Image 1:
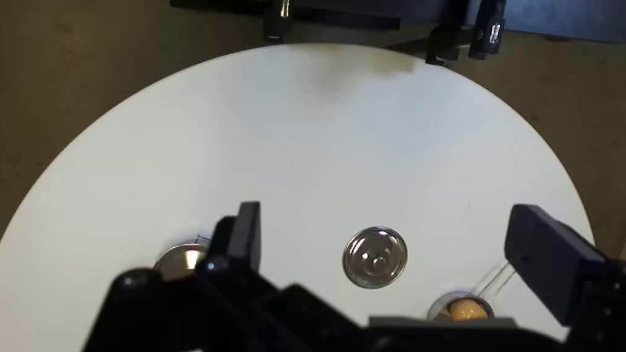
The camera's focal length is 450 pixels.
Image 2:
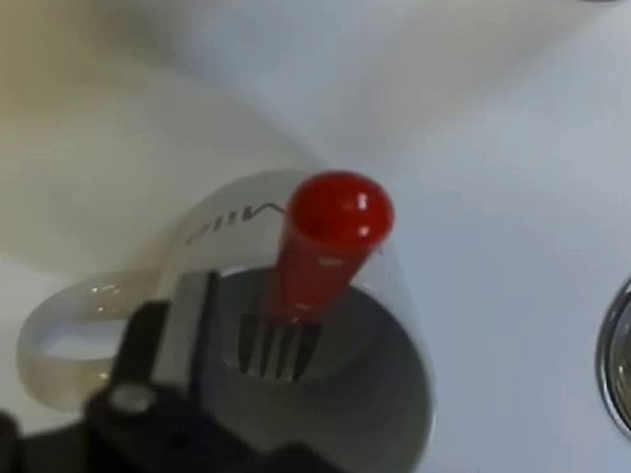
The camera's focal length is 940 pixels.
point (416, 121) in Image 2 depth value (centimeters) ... 32
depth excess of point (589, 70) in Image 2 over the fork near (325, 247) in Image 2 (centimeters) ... 17
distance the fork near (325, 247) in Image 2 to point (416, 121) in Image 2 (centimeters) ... 18
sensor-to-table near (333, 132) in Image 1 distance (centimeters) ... 60
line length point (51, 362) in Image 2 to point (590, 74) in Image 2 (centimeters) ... 20
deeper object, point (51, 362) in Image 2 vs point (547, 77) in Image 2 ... point (547, 77) in Image 2
